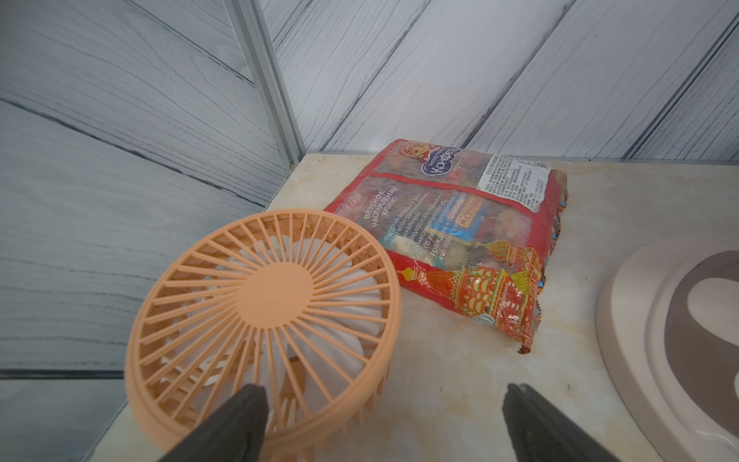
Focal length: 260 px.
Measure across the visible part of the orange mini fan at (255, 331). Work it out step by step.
Actual size ~ 12.4 cm
Edges: (135, 319), (393, 345)
Apparent size = sqrt((393 - 135)**2 + (345 - 319)**2) = 259 px
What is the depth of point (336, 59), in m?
0.34
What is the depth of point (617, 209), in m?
0.26
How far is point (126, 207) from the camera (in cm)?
24.2
